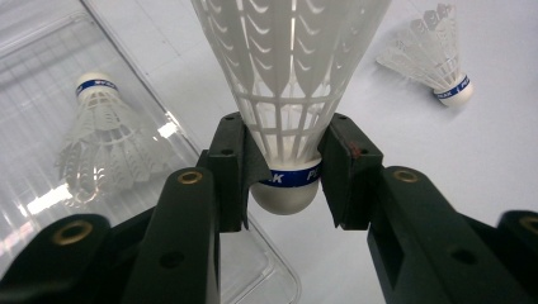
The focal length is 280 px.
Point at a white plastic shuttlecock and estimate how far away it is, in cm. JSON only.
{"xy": [420, 56], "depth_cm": 20.4}
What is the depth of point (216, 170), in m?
0.081
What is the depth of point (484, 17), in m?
0.271
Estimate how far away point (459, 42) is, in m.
0.261
